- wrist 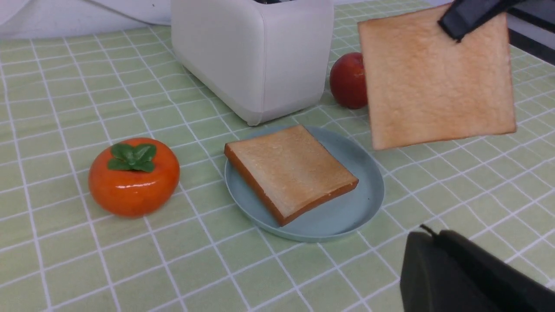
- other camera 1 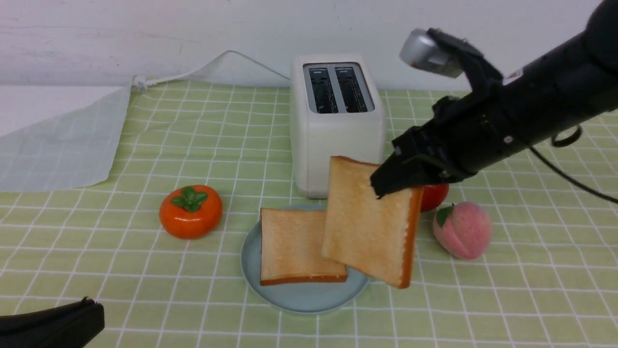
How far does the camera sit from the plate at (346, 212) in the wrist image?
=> 0.437 m
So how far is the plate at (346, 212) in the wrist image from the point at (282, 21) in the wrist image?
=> 0.227 m
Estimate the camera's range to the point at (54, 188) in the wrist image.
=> 0.407 m
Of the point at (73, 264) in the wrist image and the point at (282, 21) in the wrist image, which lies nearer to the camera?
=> the point at (73, 264) in the wrist image
